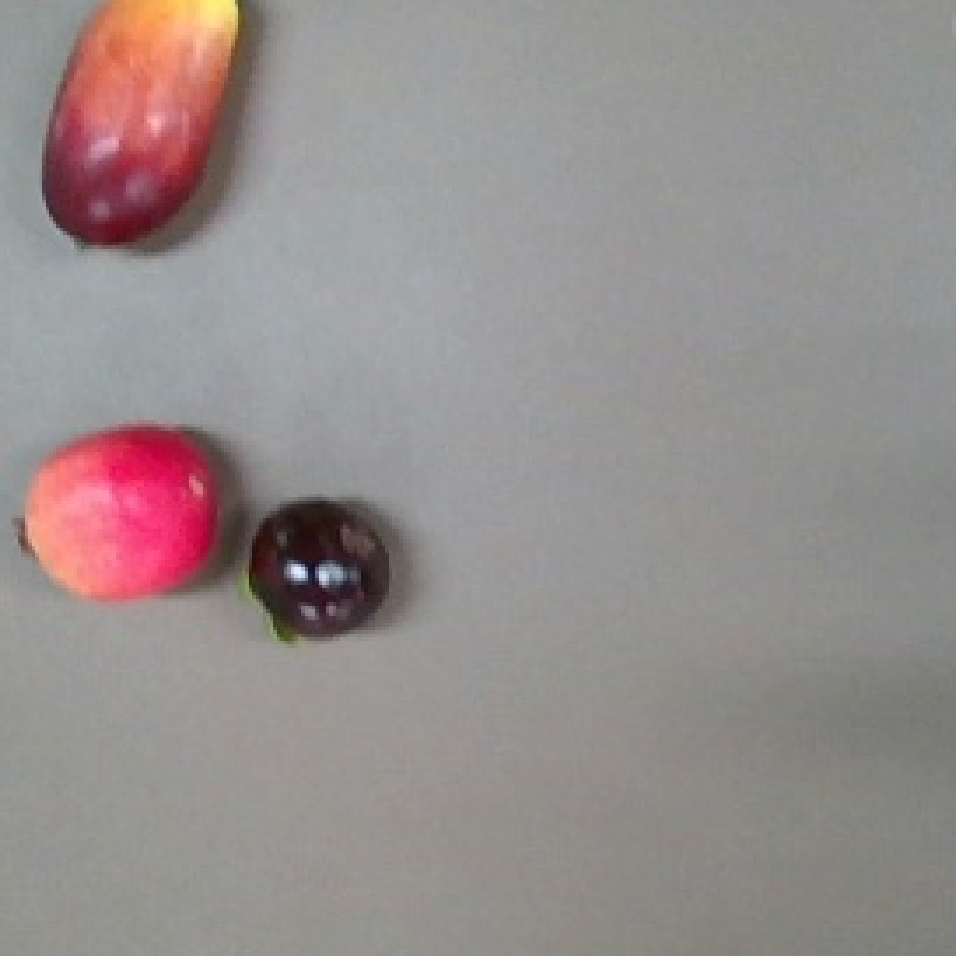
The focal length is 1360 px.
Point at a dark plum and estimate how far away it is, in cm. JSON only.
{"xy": [320, 572], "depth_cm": 55.9}
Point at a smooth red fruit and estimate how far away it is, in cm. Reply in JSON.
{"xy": [148, 64], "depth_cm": 54.3}
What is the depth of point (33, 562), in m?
0.62
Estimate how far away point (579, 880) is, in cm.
61.9
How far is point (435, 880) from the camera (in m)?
0.62
